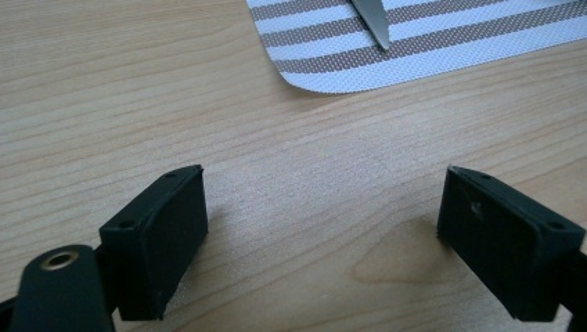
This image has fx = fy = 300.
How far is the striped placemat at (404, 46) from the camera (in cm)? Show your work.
Real size: about 14.0 cm
Opposite edges: (265, 46), (550, 46)
Apparent size = 550 - 265 = 285 px
Distance = focal length * real size / apparent size = 300 * 14.0 / 285 = 14.7 cm
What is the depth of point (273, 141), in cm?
12.0
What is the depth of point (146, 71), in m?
0.137
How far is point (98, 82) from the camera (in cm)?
13.4
